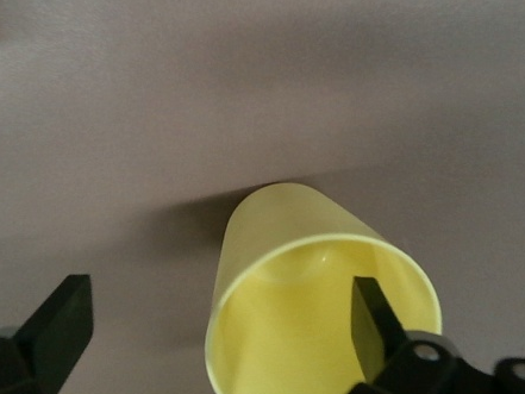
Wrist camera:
How far do I need to slide sideways to line up with the yellow cup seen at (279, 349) in cm? A rough figure will do.
Right by 2 centimetres.

Up or down from the gripper's aim in the wrist cam: how far to the yellow cup in cm? A rough figure will do.
Down by 2 centimetres.

